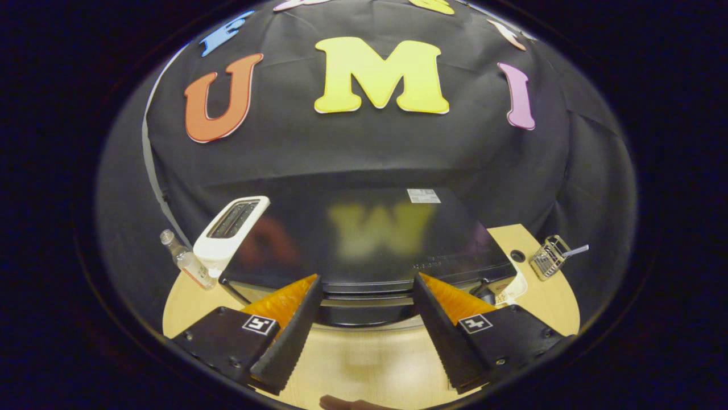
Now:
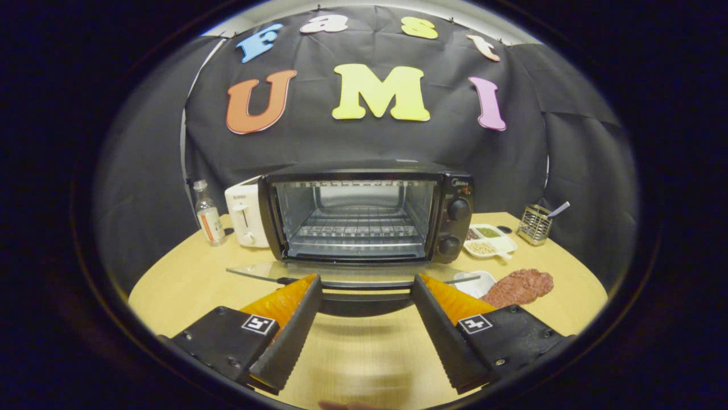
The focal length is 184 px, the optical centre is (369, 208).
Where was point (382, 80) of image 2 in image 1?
[384, 56]
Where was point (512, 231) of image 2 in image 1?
[525, 259]
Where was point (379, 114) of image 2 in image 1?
[380, 104]
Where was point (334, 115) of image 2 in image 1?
[318, 108]
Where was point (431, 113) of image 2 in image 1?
[451, 103]
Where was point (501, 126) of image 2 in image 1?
[531, 125]
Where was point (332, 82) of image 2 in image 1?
[313, 62]
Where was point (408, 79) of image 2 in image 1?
[420, 57]
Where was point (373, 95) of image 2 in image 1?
[372, 77]
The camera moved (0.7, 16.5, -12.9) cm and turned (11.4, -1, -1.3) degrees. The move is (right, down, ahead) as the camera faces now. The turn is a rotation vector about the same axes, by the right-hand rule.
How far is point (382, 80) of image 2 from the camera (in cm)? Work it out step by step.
In image 1: (384, 56)
Lens distortion: too large to triangulate
Depth: about 51.0 cm
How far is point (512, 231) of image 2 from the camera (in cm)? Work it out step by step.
In image 1: (525, 259)
Lens distortion: too large to triangulate
Depth: about 44.4 cm
